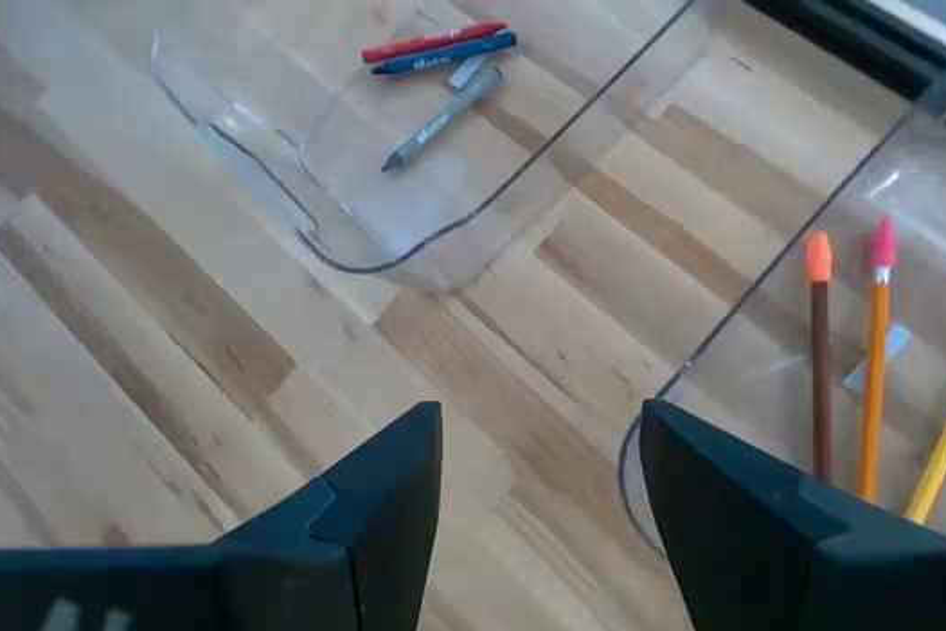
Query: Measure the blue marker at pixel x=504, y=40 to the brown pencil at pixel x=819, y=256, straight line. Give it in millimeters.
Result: About 212 mm.
